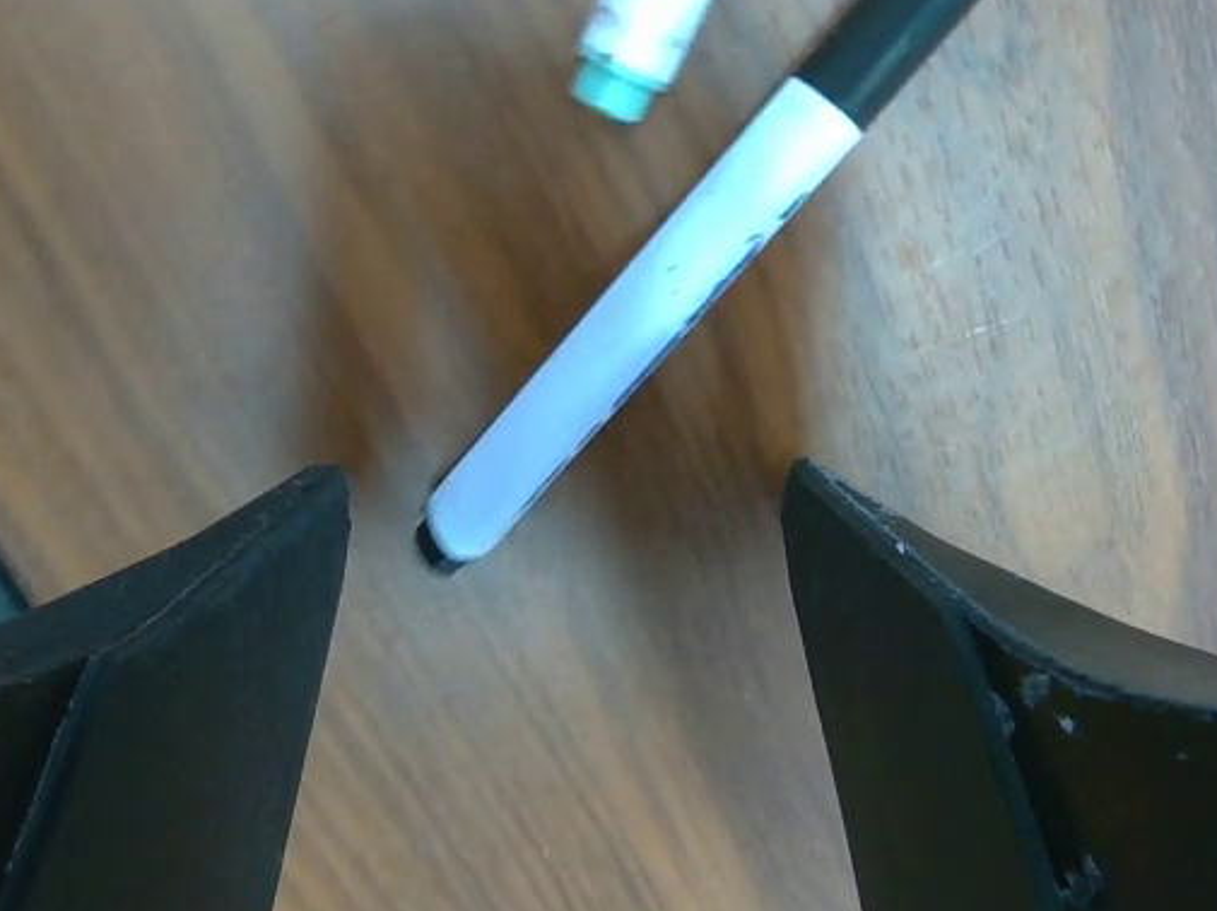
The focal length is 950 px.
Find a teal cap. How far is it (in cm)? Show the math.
Pixel: (625, 97)
Endpoints: (576, 73), (648, 109)
Size in the image = sqrt((648 - 576)**2 + (109 - 73)**2) = 80 px
Physical size ~ 1.1 cm
Depth = focal length * physical size / size in the image = 950 * 1.1 / 80 = 13.1 cm
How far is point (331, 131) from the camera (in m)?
0.139
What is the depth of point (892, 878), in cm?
10.2
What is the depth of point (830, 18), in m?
0.129
